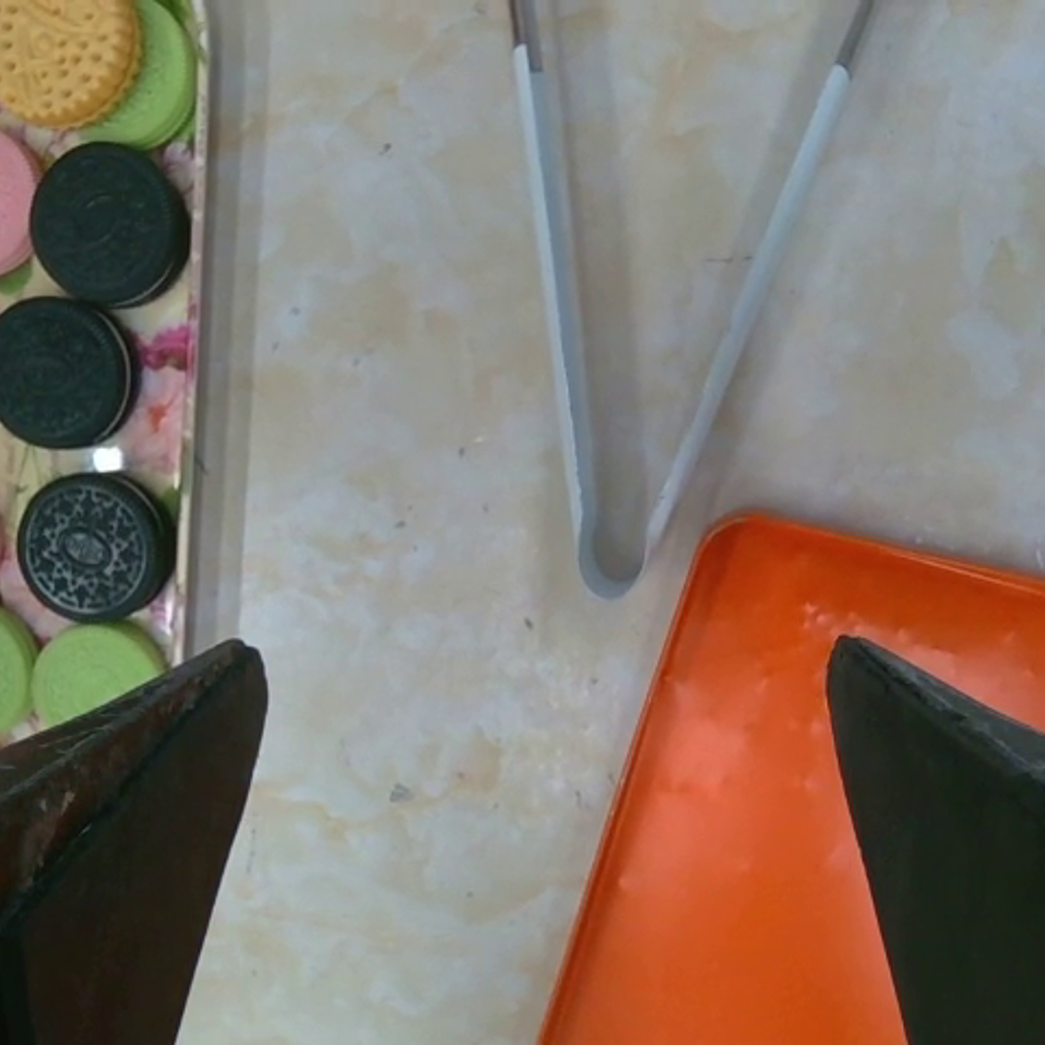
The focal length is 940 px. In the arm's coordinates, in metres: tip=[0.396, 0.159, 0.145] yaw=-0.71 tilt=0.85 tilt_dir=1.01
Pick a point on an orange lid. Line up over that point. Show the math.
Orange lid: pixel (734, 871)
Spot straight below the gripper: (622, 587)
Gap right in the image ~ 0.033 m
Gap up in the image ~ -0.083 m
Image right, in the arm's axes = (cos(yaw), sin(yaw)) = (cos(-0.71), sin(-0.71)) = (0.758, -0.652)
Image up, in the arm's axes = (-sin(yaw), cos(yaw)) = (0.652, 0.758)
Move = gap right * image right + gap up * image up = 0.033 * (0.758, -0.652) + (-0.083) * (0.652, 0.758) = (-0.029, -0.084) m
New position = tip + move = (0.396, 0.159) + (-0.029, -0.084) = (0.367, 0.075) m
Distance to move = sqrt((-0.029)**2 + (-0.084)**2) = 0.089 m
Lined up before the move (within 0.02 m)? 0.089 >= 0.02, so no
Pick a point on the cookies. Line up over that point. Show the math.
Cookies: pixel (57, 373)
Spot straight below the gripper: (622, 587)
Gap right in the image ~ -0.168 m
Gap up in the image ~ 0.062 m
Image right, in the arm's axes = (cos(yaw), sin(yaw)) = (cos(-0.71), sin(-0.71)) = (0.758, -0.652)
Image up, in the arm's axes = (-sin(yaw), cos(yaw)) = (0.652, 0.758)
Move = gap right * image right + gap up * image up = -0.168 * (0.758, -0.652) + 0.062 * (0.652, 0.758) = (-0.087, 0.157) m
New position = tip + move = (0.396, 0.159) + (-0.087, 0.157) = (0.309, 0.316) m
Distance to move = sqrt((-0.087)**2 + 0.157**2) = 0.179 m
Lined up before the move (within 0.02 m)? 0.179 >= 0.02, so no
